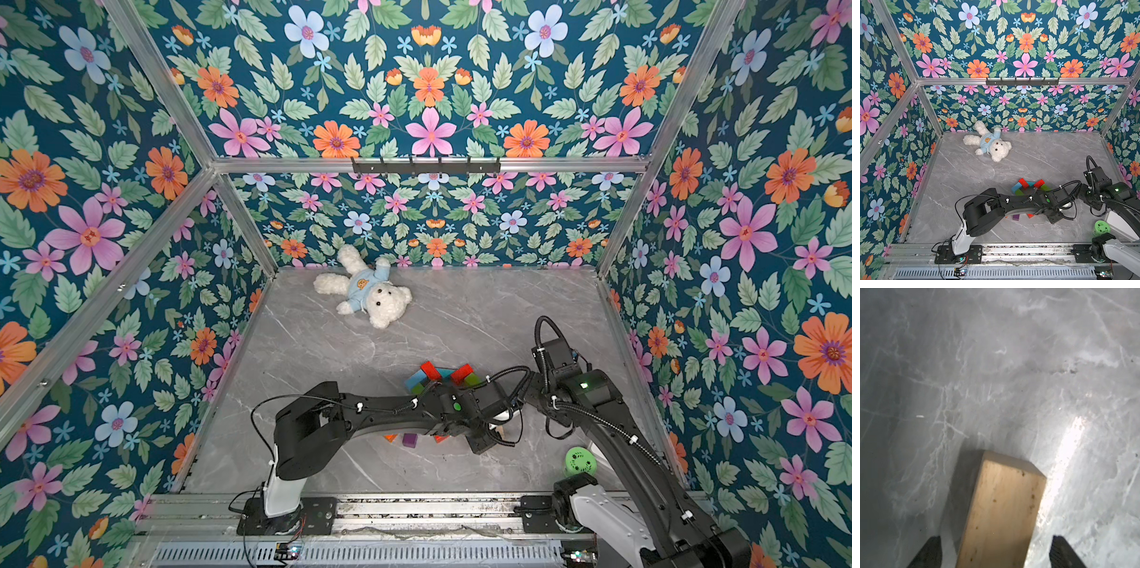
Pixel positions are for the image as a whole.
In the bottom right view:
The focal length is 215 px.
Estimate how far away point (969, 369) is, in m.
0.118
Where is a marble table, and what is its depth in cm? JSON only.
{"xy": [1035, 348], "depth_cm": 12.0}
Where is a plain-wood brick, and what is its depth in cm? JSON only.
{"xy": [999, 531], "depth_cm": 8.7}
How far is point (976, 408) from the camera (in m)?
0.119
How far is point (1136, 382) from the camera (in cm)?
12.4
